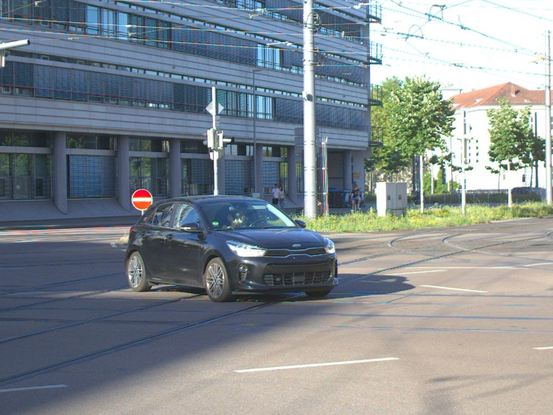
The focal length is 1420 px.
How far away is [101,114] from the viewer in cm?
6906

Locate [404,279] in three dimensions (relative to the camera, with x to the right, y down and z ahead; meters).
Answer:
(2.11, 1.17, 23.48)

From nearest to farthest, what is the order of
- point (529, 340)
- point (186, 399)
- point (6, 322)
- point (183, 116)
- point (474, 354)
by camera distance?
point (186, 399), point (474, 354), point (529, 340), point (6, 322), point (183, 116)

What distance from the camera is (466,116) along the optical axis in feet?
197

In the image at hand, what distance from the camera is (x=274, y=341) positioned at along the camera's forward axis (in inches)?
562

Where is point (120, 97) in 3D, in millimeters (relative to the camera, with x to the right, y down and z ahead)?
(-7784, -5431, 70626)

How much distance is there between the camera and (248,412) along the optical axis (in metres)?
9.66

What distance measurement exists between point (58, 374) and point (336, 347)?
113 inches

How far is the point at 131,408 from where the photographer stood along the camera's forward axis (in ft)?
32.5

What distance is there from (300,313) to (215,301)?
197 cm

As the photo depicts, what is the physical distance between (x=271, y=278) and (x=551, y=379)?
27.0ft

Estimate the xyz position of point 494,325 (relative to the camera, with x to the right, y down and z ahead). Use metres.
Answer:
(2.38, 1.28, 15.50)

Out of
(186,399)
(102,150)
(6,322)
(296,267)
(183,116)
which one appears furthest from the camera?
(183,116)

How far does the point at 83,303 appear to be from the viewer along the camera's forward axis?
62.2 feet

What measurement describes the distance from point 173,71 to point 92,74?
336 inches

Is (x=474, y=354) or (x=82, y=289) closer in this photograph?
(x=474, y=354)

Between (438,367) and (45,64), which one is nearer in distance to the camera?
(438,367)

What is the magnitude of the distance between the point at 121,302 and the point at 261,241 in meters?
2.06

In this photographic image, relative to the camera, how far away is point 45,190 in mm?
67099

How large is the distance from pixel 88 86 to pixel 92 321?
5233 centimetres

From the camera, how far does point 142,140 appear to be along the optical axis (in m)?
73.5

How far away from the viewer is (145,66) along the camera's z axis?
241ft

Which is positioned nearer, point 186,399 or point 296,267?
point 186,399
